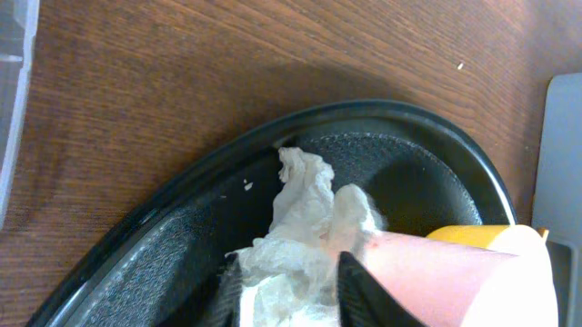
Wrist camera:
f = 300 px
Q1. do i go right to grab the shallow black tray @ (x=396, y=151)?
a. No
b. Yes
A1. b

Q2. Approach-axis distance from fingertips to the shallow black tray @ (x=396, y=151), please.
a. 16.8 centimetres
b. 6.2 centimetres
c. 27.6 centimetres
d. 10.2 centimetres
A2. d

